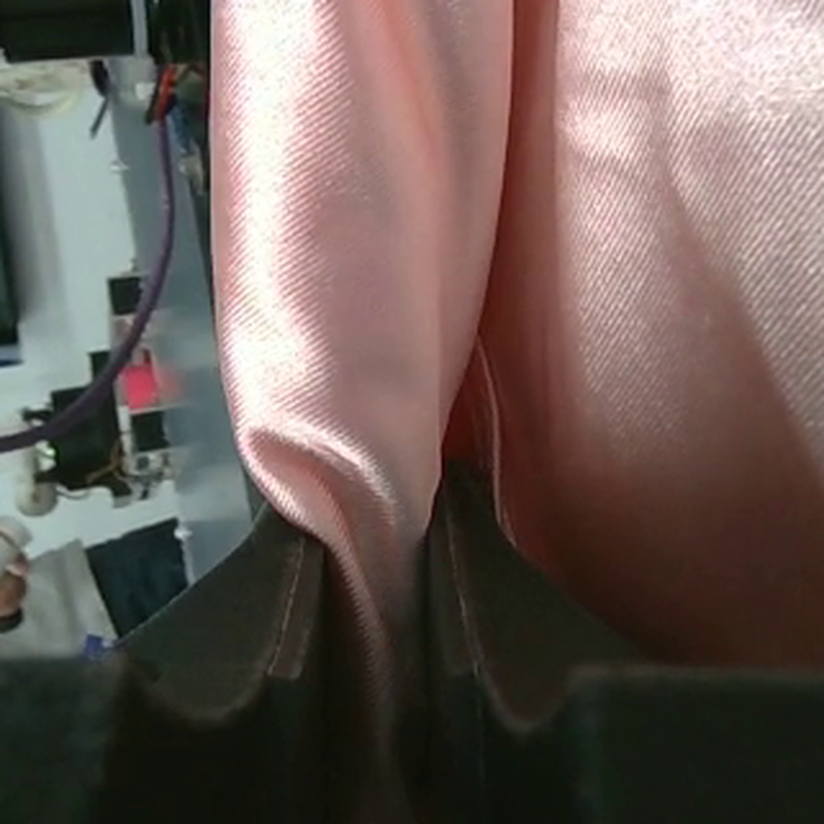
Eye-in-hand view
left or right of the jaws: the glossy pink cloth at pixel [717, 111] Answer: right
